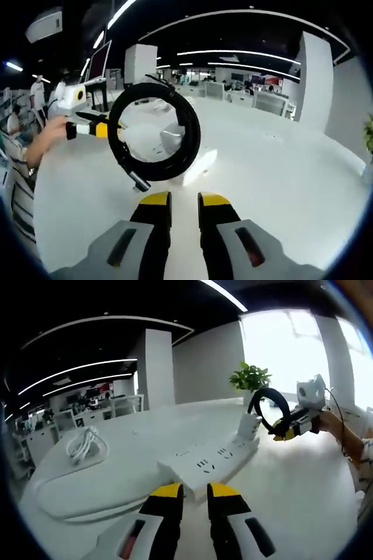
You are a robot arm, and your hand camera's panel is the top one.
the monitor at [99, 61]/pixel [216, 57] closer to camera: the monitor at [99, 61]
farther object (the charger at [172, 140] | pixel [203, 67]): pixel [203, 67]
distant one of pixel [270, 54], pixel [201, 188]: pixel [270, 54]
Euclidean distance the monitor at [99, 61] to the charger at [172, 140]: 824 mm
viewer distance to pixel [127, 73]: 4102 mm
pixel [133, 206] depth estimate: 133 mm
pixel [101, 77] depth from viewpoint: 510 mm
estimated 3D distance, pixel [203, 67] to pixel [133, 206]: 5551 mm
